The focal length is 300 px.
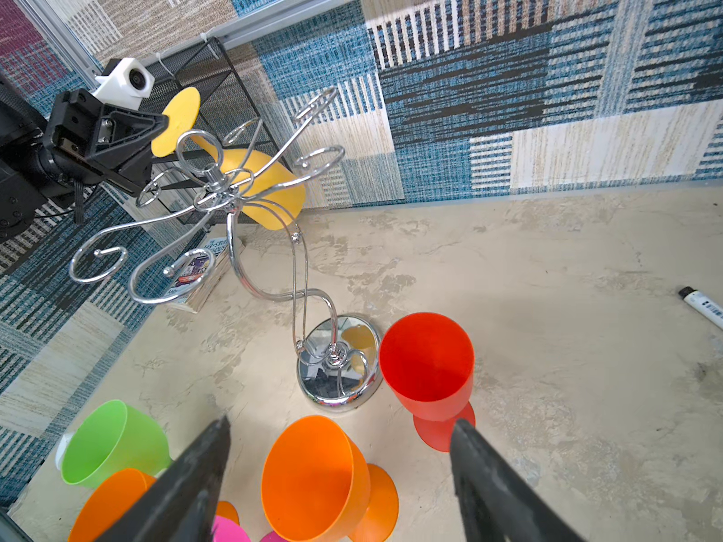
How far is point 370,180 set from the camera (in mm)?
694

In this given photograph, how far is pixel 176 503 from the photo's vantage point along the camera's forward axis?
0.06 metres

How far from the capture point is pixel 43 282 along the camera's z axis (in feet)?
1.94

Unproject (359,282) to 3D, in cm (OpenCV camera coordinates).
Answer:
(-0.6, 2.0, 57.8)

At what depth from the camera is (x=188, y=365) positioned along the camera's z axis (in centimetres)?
58.1

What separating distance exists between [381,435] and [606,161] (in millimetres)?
556

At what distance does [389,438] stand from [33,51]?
95.1 cm

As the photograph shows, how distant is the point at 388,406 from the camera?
0.43 metres

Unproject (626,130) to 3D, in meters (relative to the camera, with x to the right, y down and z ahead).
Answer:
(0.411, -0.206, 0.508)

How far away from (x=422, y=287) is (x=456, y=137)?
0.27 meters

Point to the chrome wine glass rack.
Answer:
(234, 197)

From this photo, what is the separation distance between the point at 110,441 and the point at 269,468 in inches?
10.39

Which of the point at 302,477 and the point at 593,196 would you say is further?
the point at 593,196

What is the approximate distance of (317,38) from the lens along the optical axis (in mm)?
510

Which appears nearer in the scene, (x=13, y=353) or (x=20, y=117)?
(x=20, y=117)

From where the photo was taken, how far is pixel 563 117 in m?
0.52

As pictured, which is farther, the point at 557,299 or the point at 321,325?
the point at 321,325

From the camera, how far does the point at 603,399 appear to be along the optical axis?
0.37m
